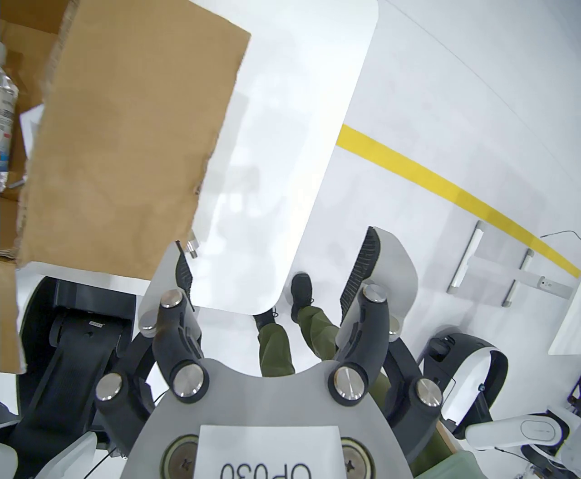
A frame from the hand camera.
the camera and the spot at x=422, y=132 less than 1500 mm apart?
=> Yes.
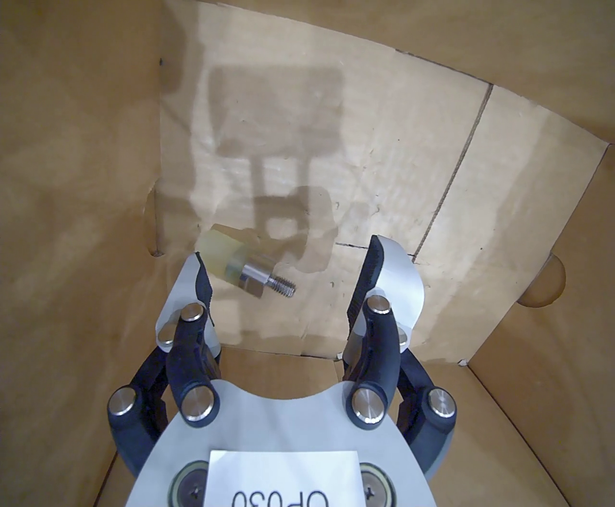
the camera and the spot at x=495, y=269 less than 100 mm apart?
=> No.
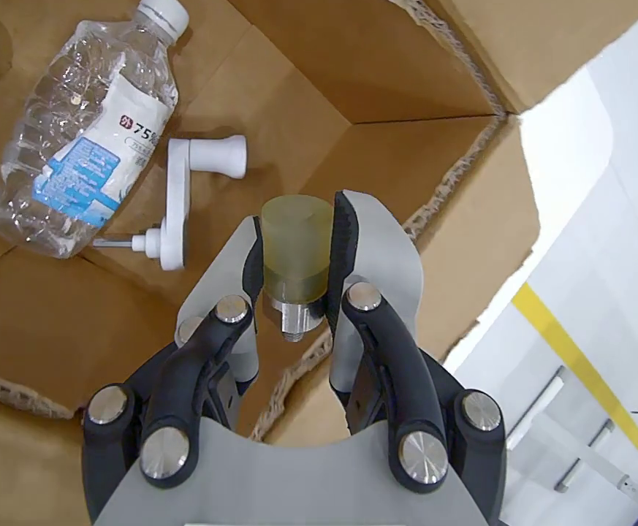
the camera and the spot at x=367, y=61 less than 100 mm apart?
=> No.
